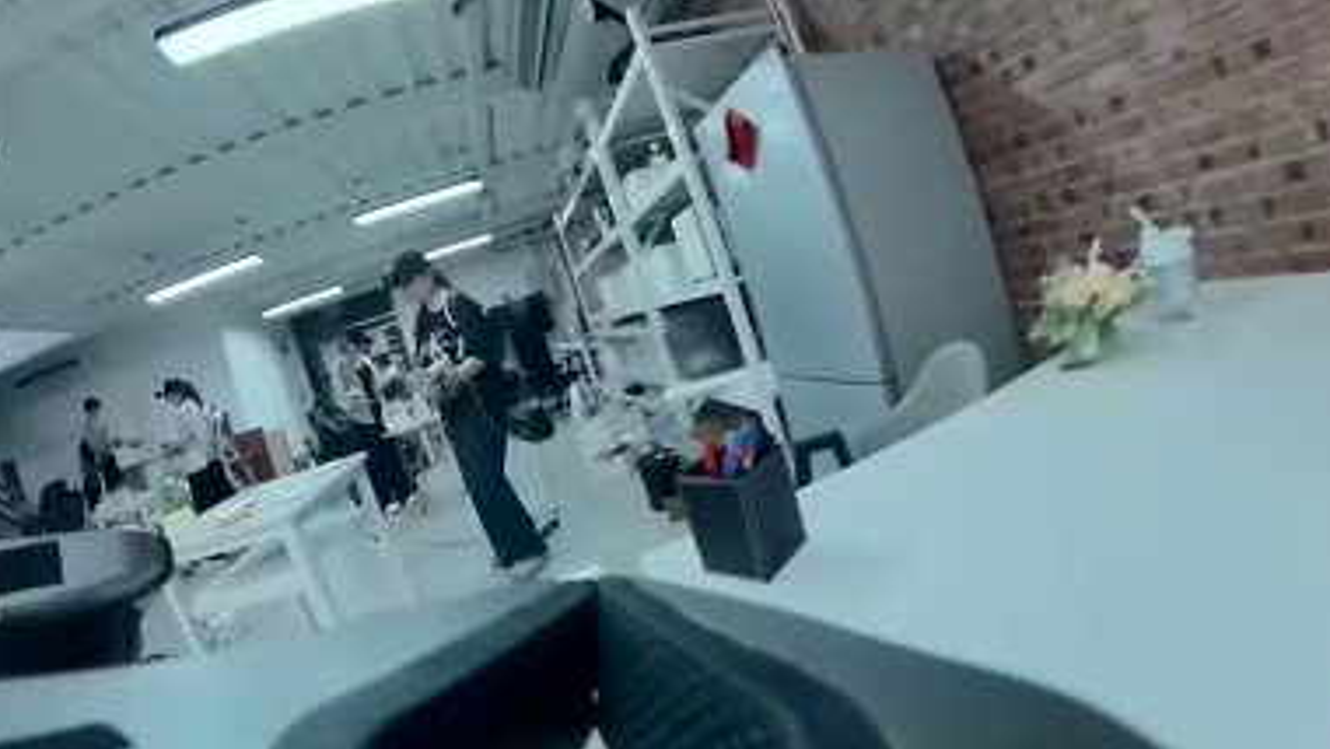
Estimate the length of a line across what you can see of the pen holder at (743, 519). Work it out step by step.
Physical size ≈ 11.1 cm
Edges: (694, 533), (796, 507)
Apparent size = √((796 - 694)² + (533 - 507)²) = 105 px
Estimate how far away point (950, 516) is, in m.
0.486
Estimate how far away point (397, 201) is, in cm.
430.6
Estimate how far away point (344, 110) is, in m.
3.333
